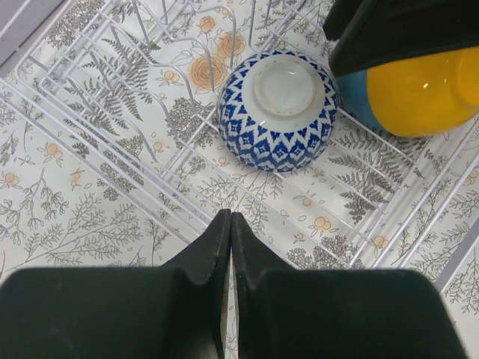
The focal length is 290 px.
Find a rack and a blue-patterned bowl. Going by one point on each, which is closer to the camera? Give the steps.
Rack: pixel (133, 37), depth ~ 33.4 cm
Blue-patterned bowl: pixel (278, 99), depth ~ 23.7 cm
Compare the depths: 23.7 < 33.4
Closer: blue-patterned bowl
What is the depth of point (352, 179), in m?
0.297
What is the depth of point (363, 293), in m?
0.032
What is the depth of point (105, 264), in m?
0.307
